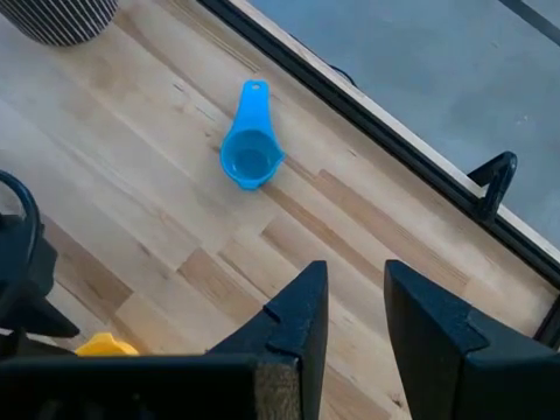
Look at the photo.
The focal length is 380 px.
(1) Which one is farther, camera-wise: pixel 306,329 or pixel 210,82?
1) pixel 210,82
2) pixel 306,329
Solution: 1)
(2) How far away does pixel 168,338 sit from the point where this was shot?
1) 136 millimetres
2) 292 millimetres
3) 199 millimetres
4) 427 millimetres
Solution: 4)
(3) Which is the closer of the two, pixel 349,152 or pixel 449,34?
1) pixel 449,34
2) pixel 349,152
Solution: 2)
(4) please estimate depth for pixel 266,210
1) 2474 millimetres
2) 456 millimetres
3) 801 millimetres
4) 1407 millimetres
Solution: 2)
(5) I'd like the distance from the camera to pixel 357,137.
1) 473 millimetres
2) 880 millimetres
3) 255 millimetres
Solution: 1)
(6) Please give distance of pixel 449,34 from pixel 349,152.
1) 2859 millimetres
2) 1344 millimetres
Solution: 2)
